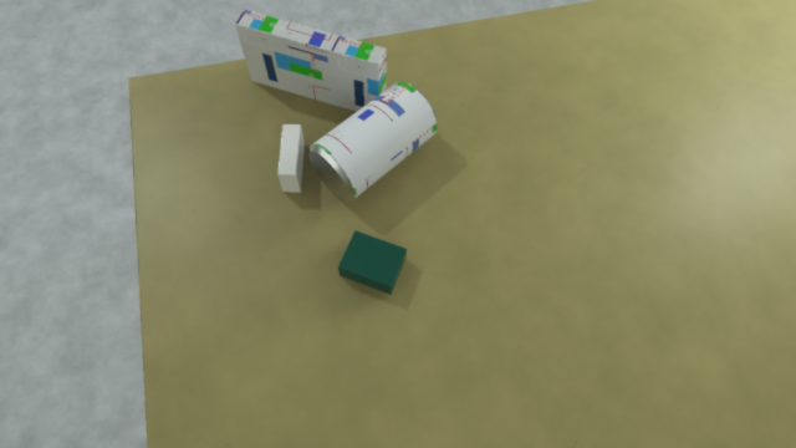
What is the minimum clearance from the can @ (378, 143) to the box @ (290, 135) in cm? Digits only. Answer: 1.1
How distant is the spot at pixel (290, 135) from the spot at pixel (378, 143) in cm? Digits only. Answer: 9.6
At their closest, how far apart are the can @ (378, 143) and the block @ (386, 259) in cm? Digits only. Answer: 3.3
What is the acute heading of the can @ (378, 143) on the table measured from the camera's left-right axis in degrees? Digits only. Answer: 44
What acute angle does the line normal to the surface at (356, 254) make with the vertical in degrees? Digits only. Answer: 0
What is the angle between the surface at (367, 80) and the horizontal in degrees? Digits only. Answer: 90
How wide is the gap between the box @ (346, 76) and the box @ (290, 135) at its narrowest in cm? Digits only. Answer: 5.8
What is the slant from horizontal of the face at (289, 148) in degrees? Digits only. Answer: 0
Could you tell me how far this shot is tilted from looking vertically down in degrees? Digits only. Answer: 26
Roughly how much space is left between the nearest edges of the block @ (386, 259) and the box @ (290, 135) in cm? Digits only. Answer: 7.9
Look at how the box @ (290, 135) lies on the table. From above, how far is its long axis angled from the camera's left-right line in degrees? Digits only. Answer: 90
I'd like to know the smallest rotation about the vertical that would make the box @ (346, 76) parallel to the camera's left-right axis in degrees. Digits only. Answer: 19
